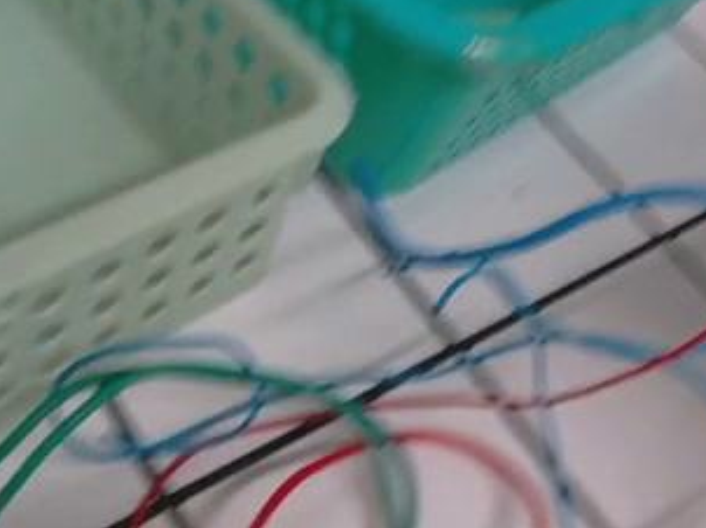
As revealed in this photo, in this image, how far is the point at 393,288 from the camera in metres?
0.30

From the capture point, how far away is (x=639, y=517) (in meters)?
0.26

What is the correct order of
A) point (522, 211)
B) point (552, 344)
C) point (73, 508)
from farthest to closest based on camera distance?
point (522, 211) → point (552, 344) → point (73, 508)

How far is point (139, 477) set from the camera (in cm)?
24.4

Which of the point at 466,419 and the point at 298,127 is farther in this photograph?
the point at 466,419

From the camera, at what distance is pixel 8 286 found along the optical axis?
0.18 meters

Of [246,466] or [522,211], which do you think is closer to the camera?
[246,466]

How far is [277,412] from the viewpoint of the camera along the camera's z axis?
0.863 feet

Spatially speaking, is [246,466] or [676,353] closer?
[246,466]

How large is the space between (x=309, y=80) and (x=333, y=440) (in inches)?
3.96

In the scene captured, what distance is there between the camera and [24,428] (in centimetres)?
23.7

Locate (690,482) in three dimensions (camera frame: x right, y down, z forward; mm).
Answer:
(103, 66, 275)

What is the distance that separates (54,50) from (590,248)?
19.9 centimetres

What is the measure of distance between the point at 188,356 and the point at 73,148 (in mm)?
84

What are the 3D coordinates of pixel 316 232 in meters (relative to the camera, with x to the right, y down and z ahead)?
(-0.012, -0.010, 0.305)

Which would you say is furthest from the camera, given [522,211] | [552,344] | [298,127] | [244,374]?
[522,211]

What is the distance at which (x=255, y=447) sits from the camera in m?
0.26

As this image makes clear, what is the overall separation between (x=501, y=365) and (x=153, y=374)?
0.346 feet

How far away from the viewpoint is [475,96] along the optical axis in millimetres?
258

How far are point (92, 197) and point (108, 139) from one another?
25mm

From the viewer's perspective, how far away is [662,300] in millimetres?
316

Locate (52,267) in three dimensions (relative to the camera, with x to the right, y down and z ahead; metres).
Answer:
(-0.058, 0.001, 0.181)
